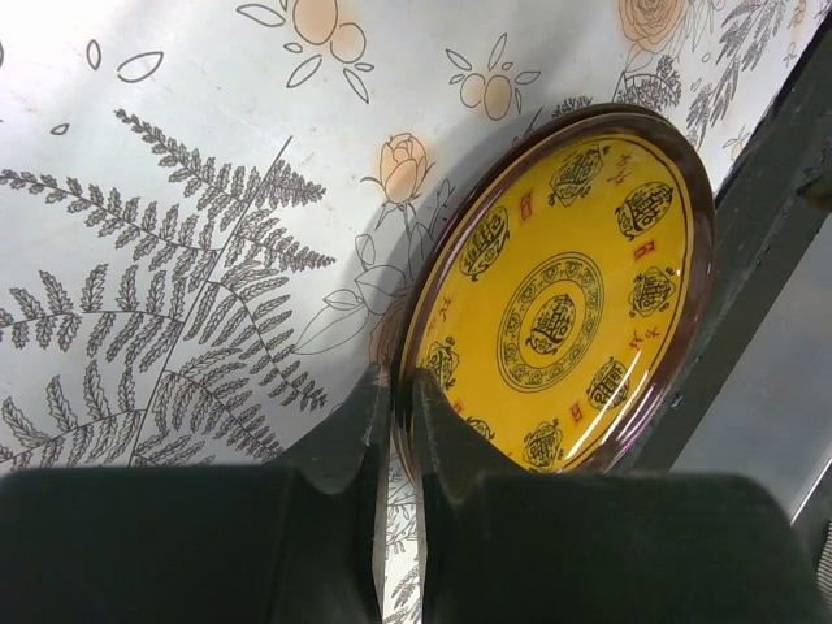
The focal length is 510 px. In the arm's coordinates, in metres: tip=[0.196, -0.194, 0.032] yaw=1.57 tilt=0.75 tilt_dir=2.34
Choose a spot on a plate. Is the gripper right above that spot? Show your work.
Plate: pixel (559, 299)
Going straight down, the gripper lands at: (401, 378)
Offset right in the image ≈ 0.070 m
Offset up in the image ≈ 0.009 m
Image right, in the arm's axes = (cos(yaw), sin(yaw)) = (cos(1.57), sin(1.57)) = (0.001, 1.000)
Image up, in the arm's axes = (-sin(yaw), cos(yaw)) = (-1.000, 0.001)
Move = offset right · image right + offset up · image up = 0.070 · (0.001, 1.000) + 0.009 · (-1.000, 0.001) = (-0.009, 0.070) m
Target = tip + move = (0.196, -0.194) + (-0.009, 0.070) = (0.187, -0.124) m
Distance to move = √((-0.009)² + 0.070²) = 0.071 m
Lined up (within 0.02 m)? 0.071 ≥ 0.02, so no
